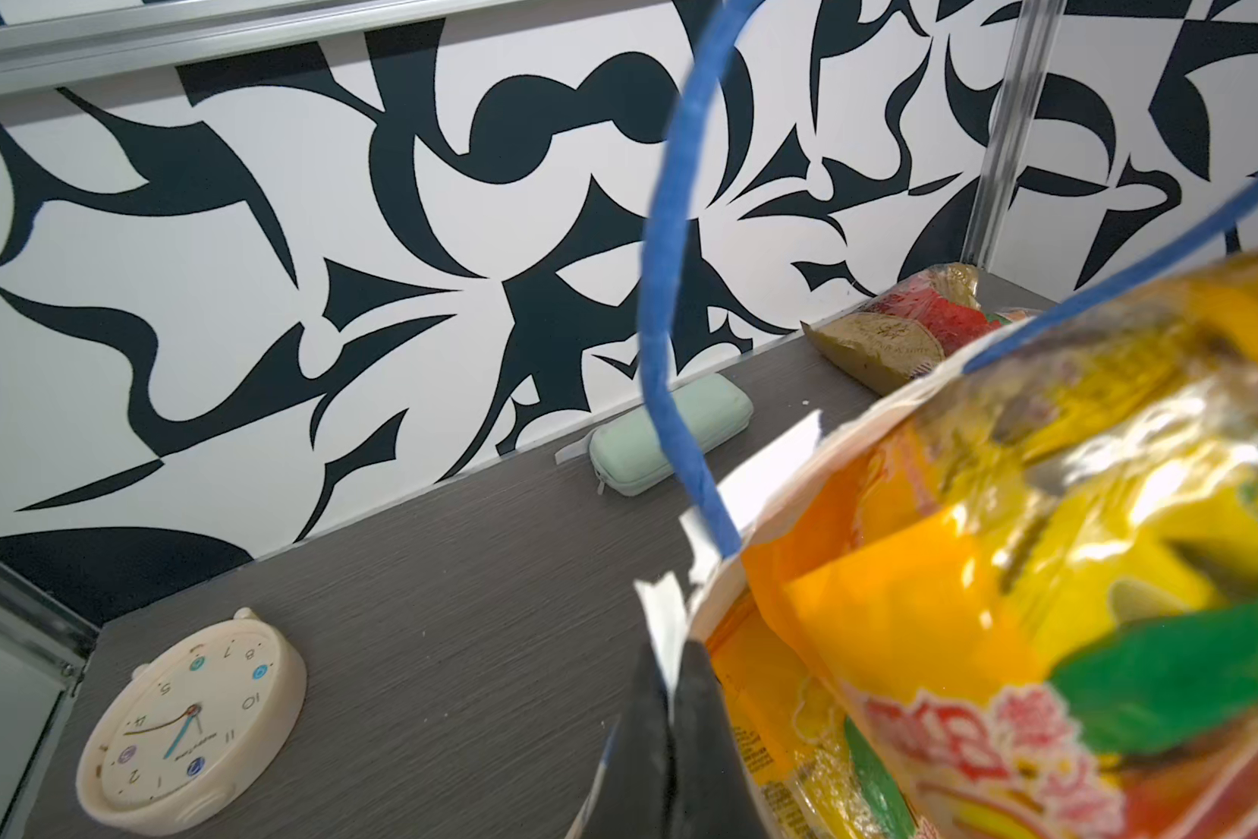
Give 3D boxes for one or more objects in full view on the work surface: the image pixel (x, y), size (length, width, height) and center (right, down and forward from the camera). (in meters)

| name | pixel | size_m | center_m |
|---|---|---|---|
| white alarm clock | [194, 726] | [0.131, 0.120, 0.034] | [-0.313, 0.208, 0.420] |

